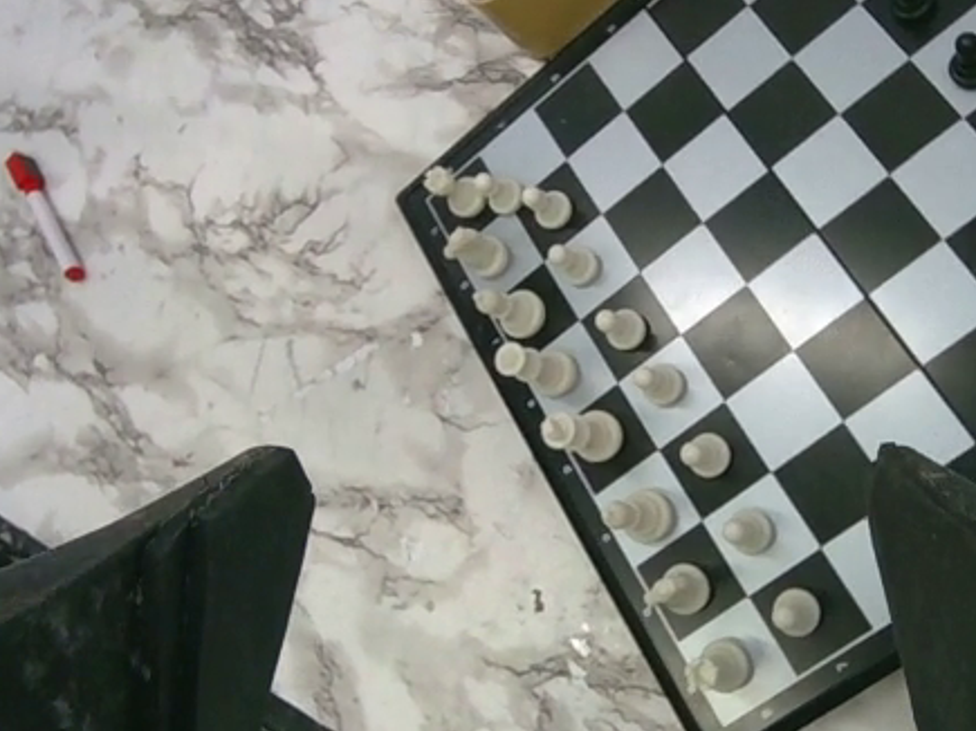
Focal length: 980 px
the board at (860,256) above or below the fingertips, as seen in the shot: above
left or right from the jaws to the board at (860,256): right
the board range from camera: 0.350 meters
